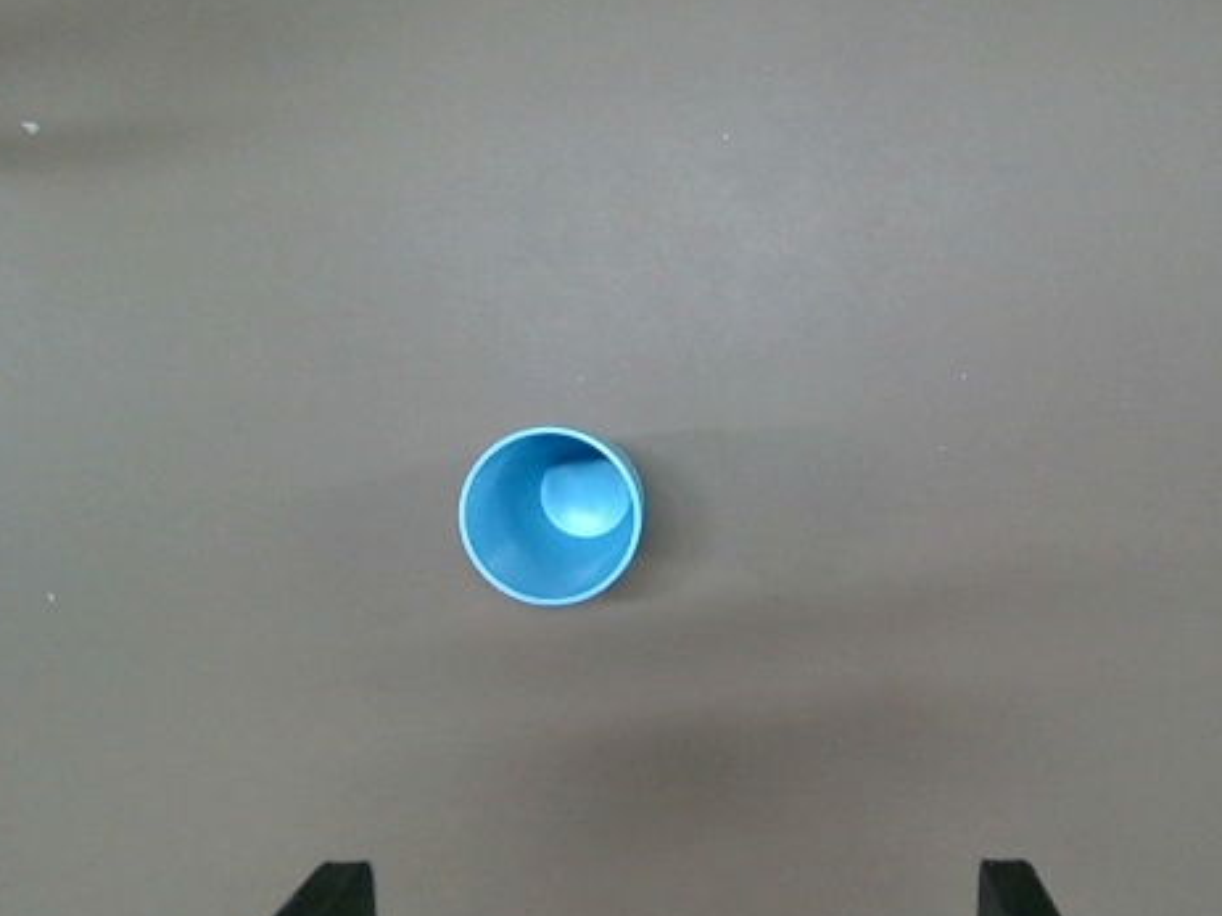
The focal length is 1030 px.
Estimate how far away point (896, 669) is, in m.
0.568
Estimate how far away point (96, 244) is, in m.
0.534
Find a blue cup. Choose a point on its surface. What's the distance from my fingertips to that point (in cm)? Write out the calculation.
Where the fingertips would meet: pixel (680, 883), depth ≈ 16.4 cm
Blue cup: pixel (552, 500), depth ≈ 55.1 cm
Ahead = object depth - fingertip depth = 55.1 - 16.4 = 38.7 cm
Right of the fingertips ≈ -9.3 cm
Down from the fingertips ≈ -6.1 cm
Total distance = √(ahead² + right² + down²) = √(38.7² + (-9.3)² + (-6.1)²) = 40.3 cm
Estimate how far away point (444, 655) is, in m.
0.565
